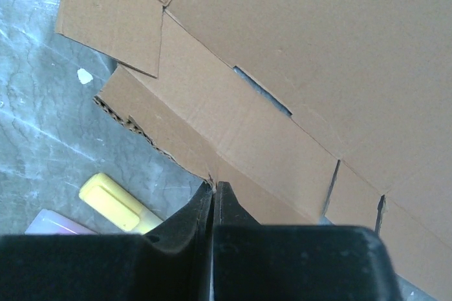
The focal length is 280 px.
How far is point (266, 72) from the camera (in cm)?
21.0
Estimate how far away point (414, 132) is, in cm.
24.3
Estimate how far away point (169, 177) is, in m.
0.218
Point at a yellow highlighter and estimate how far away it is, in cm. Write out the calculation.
Location: (102, 193)
Opposite edges: (109, 219), (129, 194)
Span in the image = √((129 − 109)² + (219 − 194)²) = 32 px
Physical span ≈ 2.2 cm
Distance from the camera = focal length × physical span / span in the image = 280 × 2.2 / 32 = 19.2 cm
